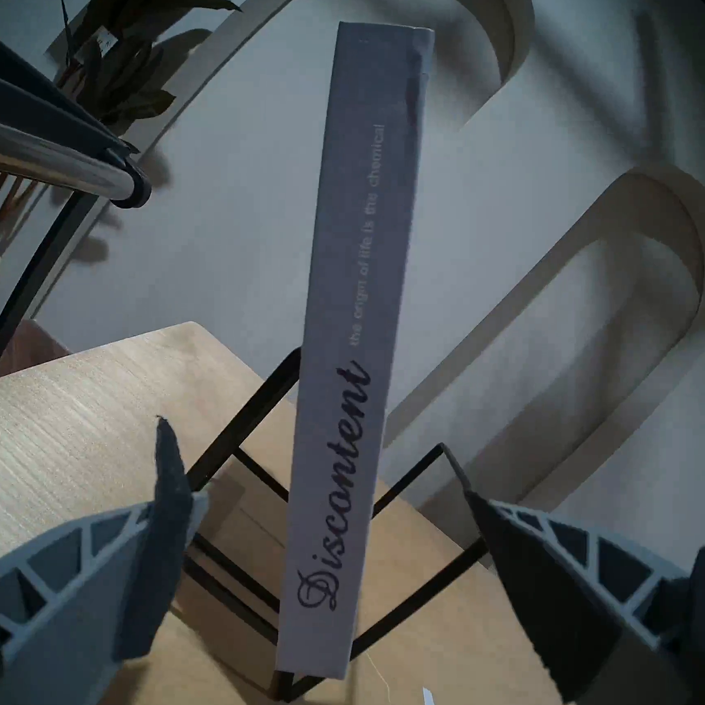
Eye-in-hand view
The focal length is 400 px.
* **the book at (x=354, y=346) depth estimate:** 123 mm
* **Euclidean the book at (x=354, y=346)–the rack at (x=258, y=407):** 57 mm
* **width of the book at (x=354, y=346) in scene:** 29 mm
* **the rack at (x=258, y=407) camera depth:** 161 mm
